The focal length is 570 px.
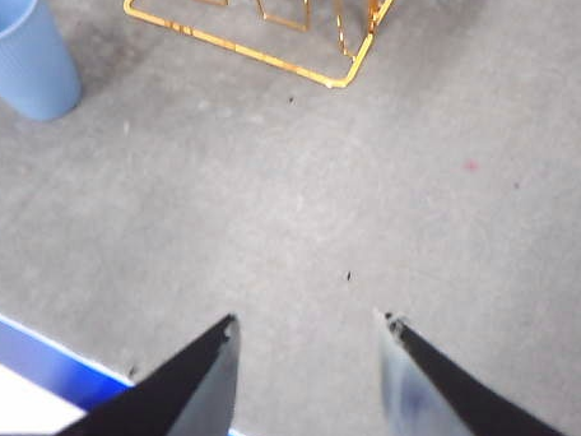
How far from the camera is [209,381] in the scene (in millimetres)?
101

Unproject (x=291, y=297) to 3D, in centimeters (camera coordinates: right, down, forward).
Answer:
(0.1, 5.7, 41.3)

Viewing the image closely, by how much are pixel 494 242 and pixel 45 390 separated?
33.3 cm

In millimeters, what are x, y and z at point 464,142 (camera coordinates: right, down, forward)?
(139, -61, 453)

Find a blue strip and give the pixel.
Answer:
[14, 341]

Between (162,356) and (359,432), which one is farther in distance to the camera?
(162,356)

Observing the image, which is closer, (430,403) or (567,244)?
(430,403)

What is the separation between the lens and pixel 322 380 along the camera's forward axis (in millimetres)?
388

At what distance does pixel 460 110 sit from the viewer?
466 mm

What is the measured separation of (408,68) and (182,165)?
0.21 meters

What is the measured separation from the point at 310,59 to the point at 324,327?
0.774 feet

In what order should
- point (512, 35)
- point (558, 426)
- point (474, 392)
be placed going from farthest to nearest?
point (512, 35) → point (558, 426) → point (474, 392)

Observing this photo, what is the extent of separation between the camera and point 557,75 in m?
0.47

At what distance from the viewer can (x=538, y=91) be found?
1.533ft

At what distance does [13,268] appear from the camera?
0.44 m

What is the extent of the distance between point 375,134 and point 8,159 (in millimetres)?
297

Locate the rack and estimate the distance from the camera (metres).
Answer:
[233,45], 0.509 metres

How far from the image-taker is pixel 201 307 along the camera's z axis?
1.359ft

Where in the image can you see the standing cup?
(1, 35)

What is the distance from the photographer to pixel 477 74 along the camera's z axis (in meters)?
0.48
